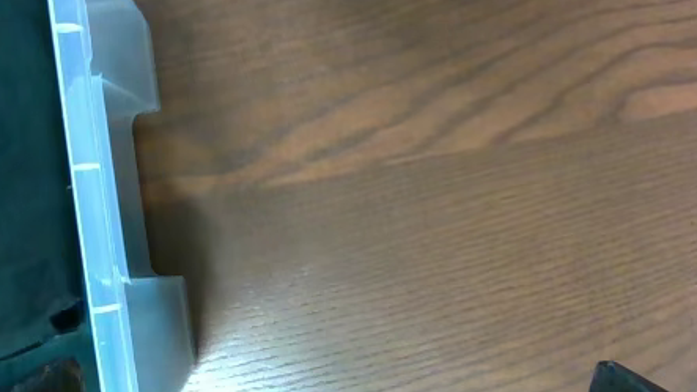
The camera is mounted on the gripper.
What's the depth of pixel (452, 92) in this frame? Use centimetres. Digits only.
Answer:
31.7
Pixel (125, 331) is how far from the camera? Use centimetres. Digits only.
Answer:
17.9
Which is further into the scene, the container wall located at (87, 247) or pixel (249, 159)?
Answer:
pixel (249, 159)
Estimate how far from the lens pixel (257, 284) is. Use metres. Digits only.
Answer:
0.310
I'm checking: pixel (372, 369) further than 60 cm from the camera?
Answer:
No.
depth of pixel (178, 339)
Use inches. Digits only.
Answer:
10.9
